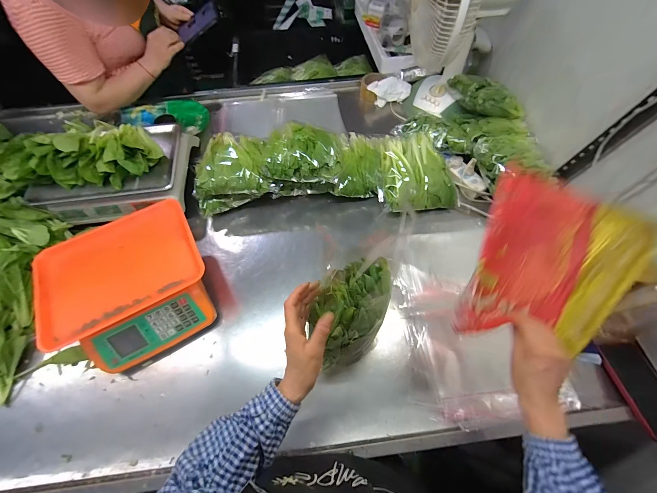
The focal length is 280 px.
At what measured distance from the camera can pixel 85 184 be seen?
2.178ft

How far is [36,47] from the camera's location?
2.337 ft

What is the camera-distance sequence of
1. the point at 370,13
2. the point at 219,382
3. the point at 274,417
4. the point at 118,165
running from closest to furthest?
the point at 274,417 → the point at 219,382 → the point at 118,165 → the point at 370,13

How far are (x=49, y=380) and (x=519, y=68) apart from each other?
1389 mm

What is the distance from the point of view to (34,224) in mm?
632

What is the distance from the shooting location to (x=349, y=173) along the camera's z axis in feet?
2.29

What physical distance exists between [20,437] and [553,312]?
95.6cm

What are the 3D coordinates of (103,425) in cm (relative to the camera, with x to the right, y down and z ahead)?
(-41.9, 33.3, 51.7)

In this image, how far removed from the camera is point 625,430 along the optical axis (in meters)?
0.66

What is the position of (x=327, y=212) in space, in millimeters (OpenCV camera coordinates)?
(-1, -96, 778)

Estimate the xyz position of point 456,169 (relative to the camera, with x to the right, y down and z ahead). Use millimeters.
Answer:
(342, -205, 741)

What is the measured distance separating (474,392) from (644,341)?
13.49 inches

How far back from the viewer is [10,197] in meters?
0.65

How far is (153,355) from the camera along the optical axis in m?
0.55

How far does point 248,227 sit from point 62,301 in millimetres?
402

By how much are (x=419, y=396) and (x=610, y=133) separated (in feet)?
2.12

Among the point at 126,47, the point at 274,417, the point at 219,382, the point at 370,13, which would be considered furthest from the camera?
the point at 370,13

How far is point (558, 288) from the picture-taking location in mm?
430

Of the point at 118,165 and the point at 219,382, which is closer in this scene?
the point at 219,382

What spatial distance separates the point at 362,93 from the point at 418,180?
45.1cm

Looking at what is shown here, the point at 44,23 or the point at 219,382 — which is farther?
the point at 44,23

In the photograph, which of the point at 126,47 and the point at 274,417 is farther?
the point at 126,47

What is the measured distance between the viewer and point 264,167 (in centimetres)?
65.0
